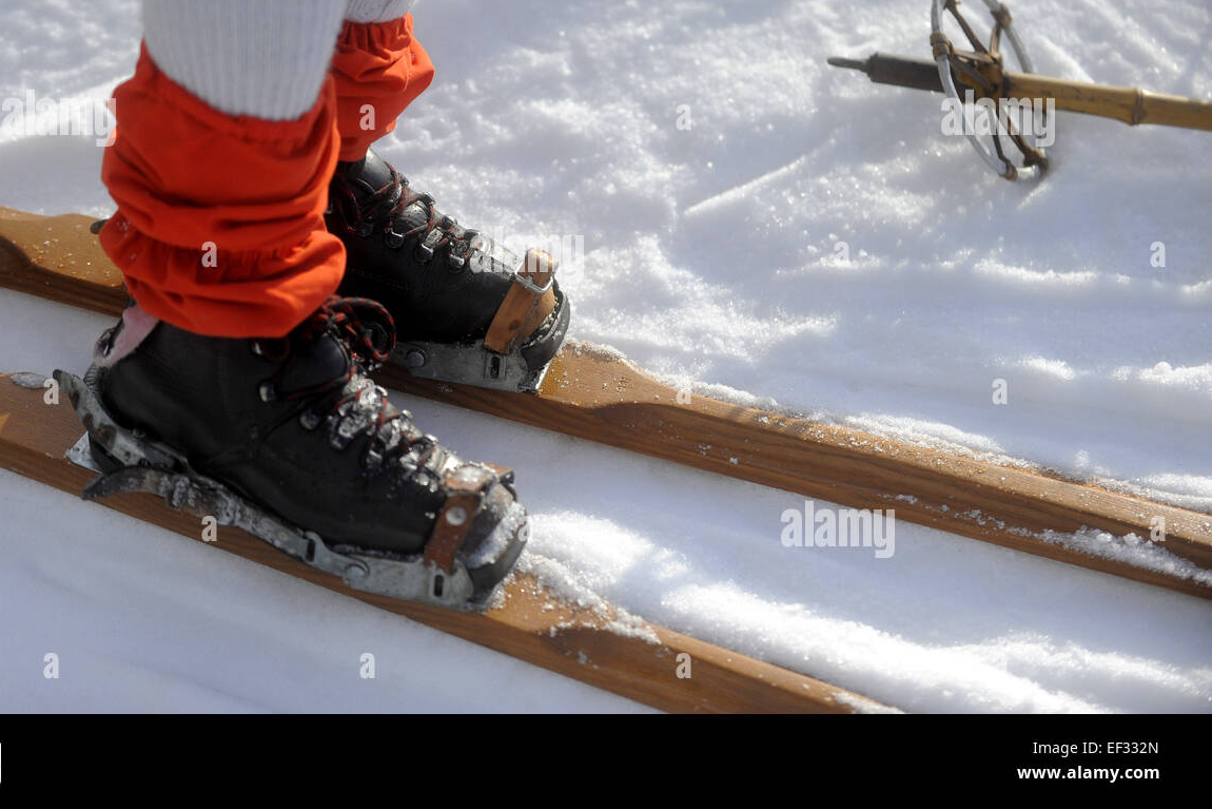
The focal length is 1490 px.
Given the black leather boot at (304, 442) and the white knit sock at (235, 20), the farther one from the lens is the black leather boot.
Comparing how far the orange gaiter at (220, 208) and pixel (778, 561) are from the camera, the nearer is the orange gaiter at (220, 208).
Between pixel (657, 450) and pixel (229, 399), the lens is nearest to pixel (229, 399).
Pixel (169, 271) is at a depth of 0.87 meters.
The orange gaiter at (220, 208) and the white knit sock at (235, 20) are 0.10 meters apart.
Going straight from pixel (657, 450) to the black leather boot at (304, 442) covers 0.29 meters.
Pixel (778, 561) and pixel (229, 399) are 0.40 meters apart.
